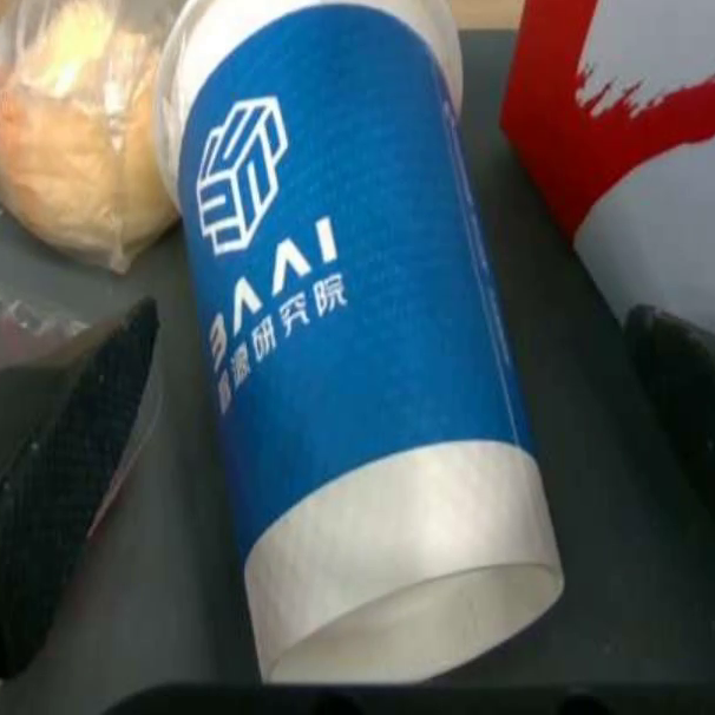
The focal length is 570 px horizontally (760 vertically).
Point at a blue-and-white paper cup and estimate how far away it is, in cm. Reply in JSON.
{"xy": [395, 536], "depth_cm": 8.5}
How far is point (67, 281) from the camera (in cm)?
19.8
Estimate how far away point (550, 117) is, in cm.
20.6
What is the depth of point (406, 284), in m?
0.103
